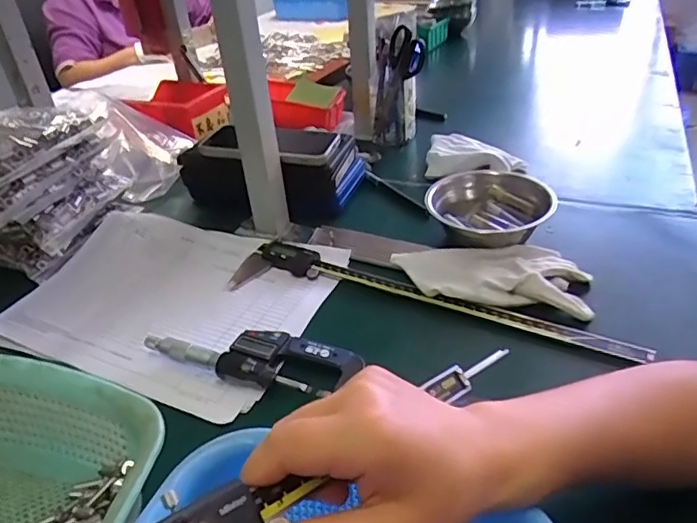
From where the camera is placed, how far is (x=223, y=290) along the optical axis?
53.9cm

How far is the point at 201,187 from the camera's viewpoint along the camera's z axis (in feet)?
2.12

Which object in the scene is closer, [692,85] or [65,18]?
[65,18]

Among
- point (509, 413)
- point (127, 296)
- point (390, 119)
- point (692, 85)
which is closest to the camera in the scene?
point (509, 413)

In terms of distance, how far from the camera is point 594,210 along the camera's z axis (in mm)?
599

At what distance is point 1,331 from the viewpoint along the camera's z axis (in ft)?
1.66

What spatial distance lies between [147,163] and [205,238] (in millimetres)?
195

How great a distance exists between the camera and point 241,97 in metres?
0.51

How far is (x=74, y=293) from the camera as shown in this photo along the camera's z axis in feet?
1.79

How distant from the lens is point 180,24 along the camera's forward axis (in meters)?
0.81

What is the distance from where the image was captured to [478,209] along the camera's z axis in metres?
0.60

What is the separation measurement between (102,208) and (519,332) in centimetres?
46.5

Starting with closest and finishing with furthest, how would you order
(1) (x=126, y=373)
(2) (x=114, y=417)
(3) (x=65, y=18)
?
(2) (x=114, y=417) → (1) (x=126, y=373) → (3) (x=65, y=18)

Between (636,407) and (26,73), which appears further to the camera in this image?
(26,73)

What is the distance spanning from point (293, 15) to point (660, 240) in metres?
1.23

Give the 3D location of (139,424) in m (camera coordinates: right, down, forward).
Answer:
(-0.128, 0.100, 0.331)

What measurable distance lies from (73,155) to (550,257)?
0.50 meters

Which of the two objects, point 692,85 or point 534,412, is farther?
point 692,85

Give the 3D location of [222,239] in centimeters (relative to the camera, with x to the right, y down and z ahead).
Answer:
(-14.2, -2.5, 61.2)

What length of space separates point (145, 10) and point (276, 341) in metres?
0.61

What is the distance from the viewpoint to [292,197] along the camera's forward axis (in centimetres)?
60.7

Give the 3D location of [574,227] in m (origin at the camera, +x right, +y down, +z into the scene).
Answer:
(0.239, -0.036, 0.571)

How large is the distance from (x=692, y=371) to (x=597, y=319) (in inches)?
5.79
